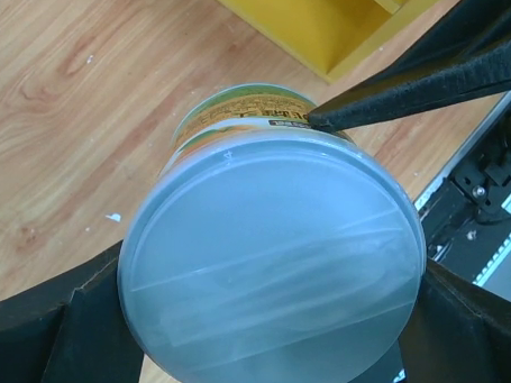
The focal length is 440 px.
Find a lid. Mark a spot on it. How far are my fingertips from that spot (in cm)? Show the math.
Where the fingertips would meet: pixel (277, 241), depth: about 14.9 cm
Lid: pixel (271, 266), depth: about 10.0 cm
Ahead = object depth - fingertip depth = 10.0 - 14.9 = -4.9 cm
Right of the fingertips: about -0.1 cm
Down from the fingertips: about 0.0 cm
Distance = sqrt(ahead^2 + right^2 + down^2) = sqrt((-4.9)^2 + (-0.1)^2 + 0.0^2) = 4.9 cm
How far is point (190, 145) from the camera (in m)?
0.106
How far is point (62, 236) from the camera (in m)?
0.430
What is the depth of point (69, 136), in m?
0.432
